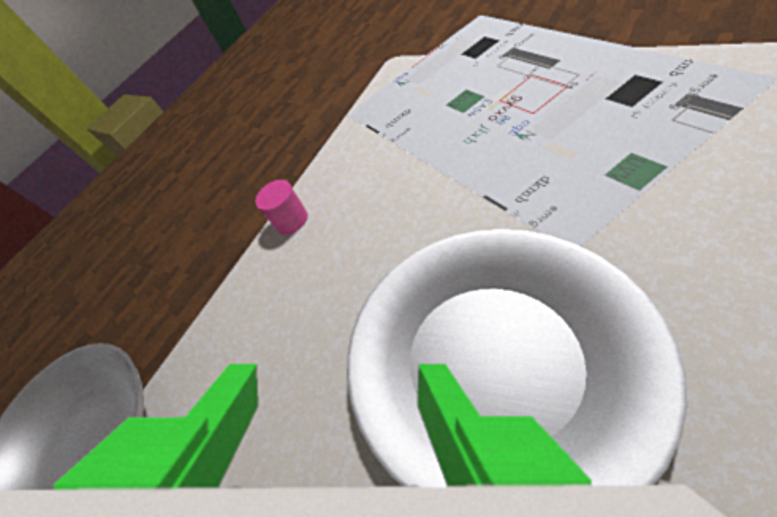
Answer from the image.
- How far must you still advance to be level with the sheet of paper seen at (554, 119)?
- Roughly 7.5in.
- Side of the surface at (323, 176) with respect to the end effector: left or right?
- Easy: left.
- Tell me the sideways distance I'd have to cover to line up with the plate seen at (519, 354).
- Something like 4.3in right.
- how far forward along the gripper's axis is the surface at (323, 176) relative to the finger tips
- 9.9in forward.
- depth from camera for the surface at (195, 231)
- Its depth is about 15.9in.
